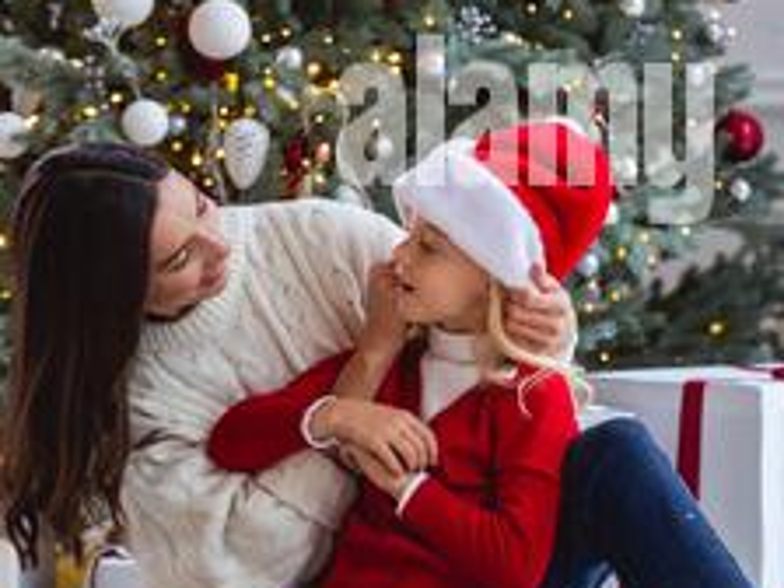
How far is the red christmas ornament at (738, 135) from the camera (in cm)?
374.9
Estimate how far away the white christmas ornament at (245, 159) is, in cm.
330.4
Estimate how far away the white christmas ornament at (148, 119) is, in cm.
327.0
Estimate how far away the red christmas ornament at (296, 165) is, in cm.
337.7
